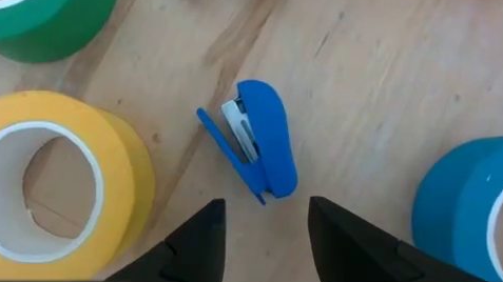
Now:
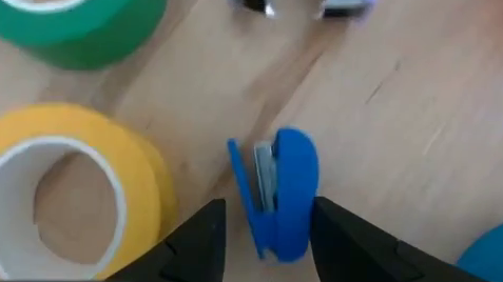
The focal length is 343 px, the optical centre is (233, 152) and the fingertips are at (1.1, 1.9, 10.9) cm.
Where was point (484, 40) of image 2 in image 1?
out of view
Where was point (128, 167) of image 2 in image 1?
[101, 145]
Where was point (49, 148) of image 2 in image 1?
[26, 134]
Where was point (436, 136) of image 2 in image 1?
[385, 75]
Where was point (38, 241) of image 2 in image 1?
[33, 224]
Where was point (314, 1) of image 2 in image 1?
out of view
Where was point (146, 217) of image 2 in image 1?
[121, 191]
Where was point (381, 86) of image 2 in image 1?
[328, 35]
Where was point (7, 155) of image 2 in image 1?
out of view
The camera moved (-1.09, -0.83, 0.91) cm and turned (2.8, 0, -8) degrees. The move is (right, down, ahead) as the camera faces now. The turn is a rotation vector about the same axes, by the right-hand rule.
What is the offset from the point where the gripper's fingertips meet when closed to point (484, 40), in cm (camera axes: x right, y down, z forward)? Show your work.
Match in image 1: out of view, so can't triangulate
Depth ≈ 12.0 cm
Right of the camera = (x - centre x) · depth / focal length = (484 - 233) · 12.0 / 343 = 8.8 cm
Down from the camera = (y - centre y) · depth / focal length = (40 - 152) · 12.0 / 343 = -3.9 cm
From the fingertips = (right, down, depth) - fingertips = (8.8, -3.9, 12.0) - (1.1, 1.9, 10.9) = (7.7, -5.8, 1.1) cm
Between the fingers? no
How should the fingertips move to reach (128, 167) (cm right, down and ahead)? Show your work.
Match in image 1: (101, 145)
Lens distortion: small
Corrected for the turn = (101, 145) rotated by (-2.8, 0, 8) degrees = (102, 143)
Shift in x = 102 - 128 = -26 px
Pixels from centre = 102 - 233 = -131 px
Depth = (focal length · move right - pixels from centre · move ahead) / shift = (343 · (-1.09) - (-131) · 0.91) / (-26) = (-373.87 - (-119.21)) / (-26) = -254.66 / (-26) = 9.8 cm
Right of the camera = (x - centre x) · depth / focal length = (128 - 233) · 9.8 / 343 = -3.0 cm
Down from the camera = (y - centre y) · depth / focal length = (167 - 152) · 9.8 / 343 = 0.4 cm
From the fingertips = (right, down, depth) - fingertips = (-3.0, 0.4, 9.8) - (1.1, 1.9, 10.9) = (-4.1, -1.5, -1.1) cm
Between the fingers? maybe
